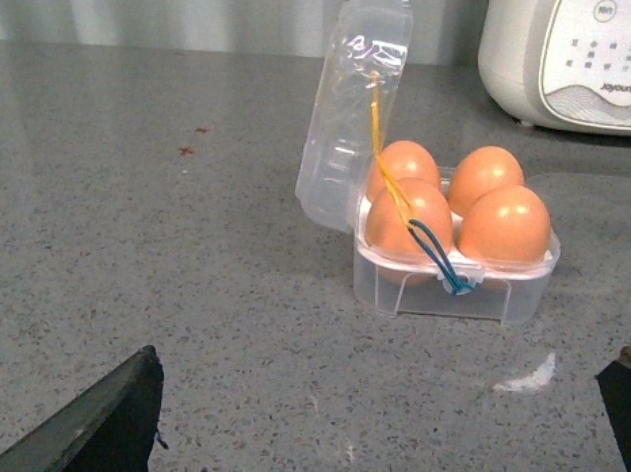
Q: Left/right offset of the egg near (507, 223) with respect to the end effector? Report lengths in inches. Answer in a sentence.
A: With respect to the gripper tips, the lateral displacement of the egg near (507, 223) is 3 inches right.
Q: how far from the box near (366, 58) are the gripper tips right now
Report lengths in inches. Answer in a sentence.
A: Right now, the box near (366, 58) is 6 inches from the gripper tips.
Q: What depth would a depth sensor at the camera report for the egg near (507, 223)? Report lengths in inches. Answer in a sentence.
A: From the lens, the egg near (507, 223) is about 10 inches away.
